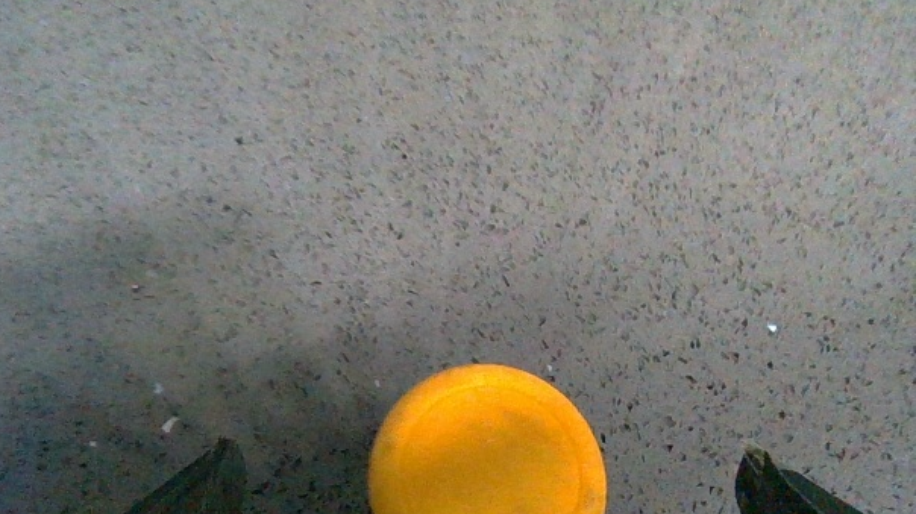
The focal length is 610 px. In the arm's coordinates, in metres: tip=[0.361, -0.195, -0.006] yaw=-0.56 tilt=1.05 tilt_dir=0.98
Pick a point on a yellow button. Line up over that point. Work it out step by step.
Yellow button: pixel (487, 484)
Where the gripper would land: (483, 463)
Gap right in the picture ≈ -0.001 m
Gap up in the picture ≈ -0.006 m
Picture right, in the arm's axes = (cos(yaw), sin(yaw)) = (cos(-0.56), sin(-0.56)) = (0.847, -0.531)
Picture up, in the arm's axes = (-sin(yaw), cos(yaw)) = (0.531, 0.847)
Move = gap right × picture right + gap up × picture up = -0.001 × (0.847, -0.531) + (-0.006) × (0.531, 0.847) = (-0.004, -0.005) m
Target = tip + move = (0.361, -0.195) + (-0.004, -0.005) = (0.357, -0.200) m
Distance to move = √((-0.004)² + (-0.005)²) = 0.006 m
Lined up before moving (within 0.02 m)? 0.006 < 0.02, so yes
